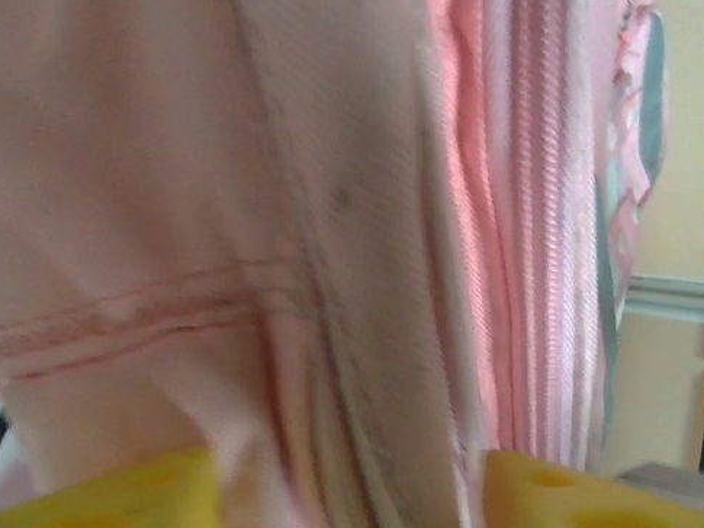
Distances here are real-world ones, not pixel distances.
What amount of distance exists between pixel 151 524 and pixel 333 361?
0.029 meters

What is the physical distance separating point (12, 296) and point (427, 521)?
7.0 cm

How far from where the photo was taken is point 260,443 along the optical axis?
0.268 feet

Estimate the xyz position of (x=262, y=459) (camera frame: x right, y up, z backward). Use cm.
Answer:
(-1.3, -2.8, -8.2)

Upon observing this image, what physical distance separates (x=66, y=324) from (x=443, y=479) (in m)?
0.059

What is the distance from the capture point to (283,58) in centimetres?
6.8

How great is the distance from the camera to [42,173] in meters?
0.086

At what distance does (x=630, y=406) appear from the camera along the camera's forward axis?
752mm

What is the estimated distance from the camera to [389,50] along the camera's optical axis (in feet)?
0.217

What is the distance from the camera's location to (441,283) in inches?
2.87

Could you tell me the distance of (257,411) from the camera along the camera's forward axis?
0.082 m

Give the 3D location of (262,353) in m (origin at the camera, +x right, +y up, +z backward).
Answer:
(-0.013, -0.013, -0.081)

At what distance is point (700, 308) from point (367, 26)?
2.733 feet

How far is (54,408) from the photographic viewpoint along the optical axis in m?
0.088

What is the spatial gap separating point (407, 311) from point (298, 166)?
2.3cm

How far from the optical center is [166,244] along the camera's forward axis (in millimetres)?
84

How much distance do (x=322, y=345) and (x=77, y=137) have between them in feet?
0.159

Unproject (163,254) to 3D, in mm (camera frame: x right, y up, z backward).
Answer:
(-28, 1, -84)
